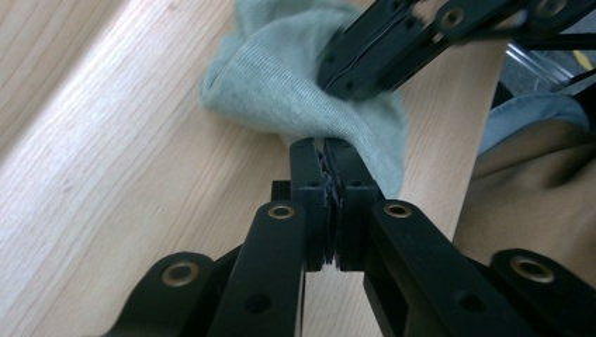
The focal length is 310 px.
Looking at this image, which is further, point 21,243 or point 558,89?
point 558,89

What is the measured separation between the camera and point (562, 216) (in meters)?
0.171

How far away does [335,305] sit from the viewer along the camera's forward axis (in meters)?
0.123

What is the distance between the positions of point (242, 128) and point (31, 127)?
73mm

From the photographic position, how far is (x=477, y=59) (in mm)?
168

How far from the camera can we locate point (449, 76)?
161mm

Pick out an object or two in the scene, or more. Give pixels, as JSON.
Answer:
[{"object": "sock", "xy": [309, 90]}]

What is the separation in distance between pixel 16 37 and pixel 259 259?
0.412 ft

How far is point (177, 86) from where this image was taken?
122 mm

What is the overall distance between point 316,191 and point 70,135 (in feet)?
0.312

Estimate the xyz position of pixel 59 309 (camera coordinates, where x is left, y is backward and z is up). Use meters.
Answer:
(0.077, -0.099, -0.046)

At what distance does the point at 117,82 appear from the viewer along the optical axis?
0.116 meters

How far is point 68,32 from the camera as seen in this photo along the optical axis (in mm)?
114

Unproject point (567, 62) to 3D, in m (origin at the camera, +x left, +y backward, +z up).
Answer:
(-0.977, -1.090, 0.381)

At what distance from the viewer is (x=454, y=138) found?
0.508 feet

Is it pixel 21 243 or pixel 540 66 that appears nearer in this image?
pixel 21 243

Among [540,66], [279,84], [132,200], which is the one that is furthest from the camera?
[540,66]

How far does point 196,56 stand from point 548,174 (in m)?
0.226
